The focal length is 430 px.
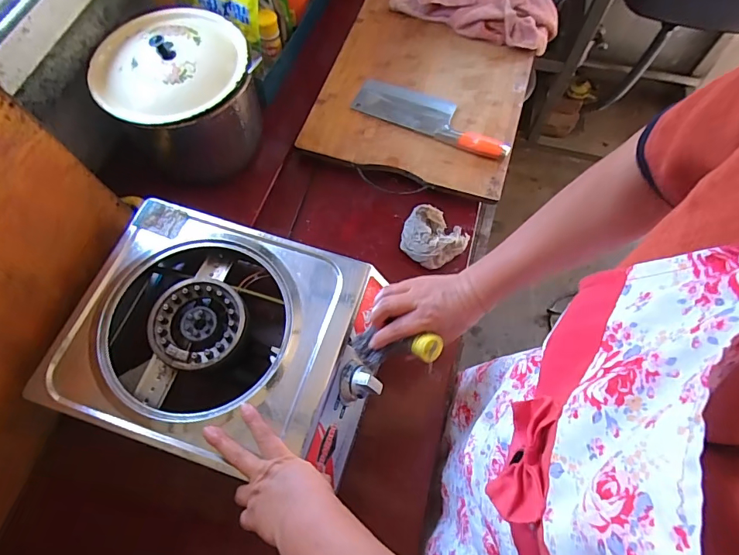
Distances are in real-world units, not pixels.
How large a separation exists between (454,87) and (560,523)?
762mm

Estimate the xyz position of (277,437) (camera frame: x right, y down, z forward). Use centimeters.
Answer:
(-10.1, 17.7, 47.7)

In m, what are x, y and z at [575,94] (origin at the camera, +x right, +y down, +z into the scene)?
(0.662, -0.587, 1.389)

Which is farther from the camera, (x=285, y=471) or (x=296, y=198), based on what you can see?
(x=296, y=198)

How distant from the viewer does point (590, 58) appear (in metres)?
1.401

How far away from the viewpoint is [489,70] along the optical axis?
0.820m

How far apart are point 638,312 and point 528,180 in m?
1.384

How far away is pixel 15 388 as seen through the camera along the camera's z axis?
50.2 centimetres

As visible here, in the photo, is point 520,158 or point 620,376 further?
point 520,158

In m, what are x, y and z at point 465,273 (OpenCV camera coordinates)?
(0.117, -0.005, 0.525)

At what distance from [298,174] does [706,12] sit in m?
1.013

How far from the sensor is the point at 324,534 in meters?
0.332

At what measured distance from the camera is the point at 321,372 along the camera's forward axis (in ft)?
1.711

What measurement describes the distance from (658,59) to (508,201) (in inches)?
24.33

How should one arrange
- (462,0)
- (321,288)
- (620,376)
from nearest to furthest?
(620,376) < (321,288) < (462,0)

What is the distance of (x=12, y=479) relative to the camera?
1.685ft

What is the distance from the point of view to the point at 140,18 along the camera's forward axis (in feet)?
2.094

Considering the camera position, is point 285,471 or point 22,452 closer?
point 285,471

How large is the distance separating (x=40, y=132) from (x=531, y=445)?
0.583 meters

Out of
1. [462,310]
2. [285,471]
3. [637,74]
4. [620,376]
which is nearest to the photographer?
[620,376]

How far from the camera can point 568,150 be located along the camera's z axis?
4.811 feet

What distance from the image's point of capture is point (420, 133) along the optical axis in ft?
2.474

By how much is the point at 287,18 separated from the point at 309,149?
0.266m
